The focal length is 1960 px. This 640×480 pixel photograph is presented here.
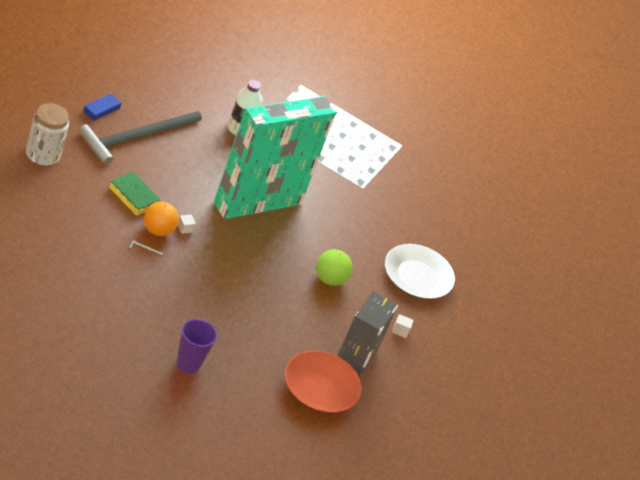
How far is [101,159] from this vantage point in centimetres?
446.3

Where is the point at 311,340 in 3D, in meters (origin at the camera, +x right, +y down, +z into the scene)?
(-0.019, 0.219, 4.269)

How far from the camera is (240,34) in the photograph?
4.95 m

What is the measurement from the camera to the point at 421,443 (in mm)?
4149

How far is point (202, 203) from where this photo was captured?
4474mm

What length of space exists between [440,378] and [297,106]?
26.71 inches

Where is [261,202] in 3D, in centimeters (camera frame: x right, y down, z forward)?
(-13.4, -8.6, 448.1)

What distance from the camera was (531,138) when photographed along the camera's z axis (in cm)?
498.3

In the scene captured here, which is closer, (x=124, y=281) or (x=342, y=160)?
(x=124, y=281)

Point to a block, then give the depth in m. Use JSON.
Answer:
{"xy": [402, 326], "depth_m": 4.337}

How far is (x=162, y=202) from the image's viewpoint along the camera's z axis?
14.246 feet

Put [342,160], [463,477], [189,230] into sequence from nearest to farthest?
[463,477]
[189,230]
[342,160]

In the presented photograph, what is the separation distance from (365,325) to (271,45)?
1077 mm

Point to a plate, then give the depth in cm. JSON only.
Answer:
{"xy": [419, 271], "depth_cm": 451.4}

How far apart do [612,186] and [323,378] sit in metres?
1.13

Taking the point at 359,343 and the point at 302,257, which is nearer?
the point at 359,343

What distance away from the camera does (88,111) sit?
14.965 feet

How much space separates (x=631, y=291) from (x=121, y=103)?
129.2 cm

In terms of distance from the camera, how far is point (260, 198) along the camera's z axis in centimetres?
446.7
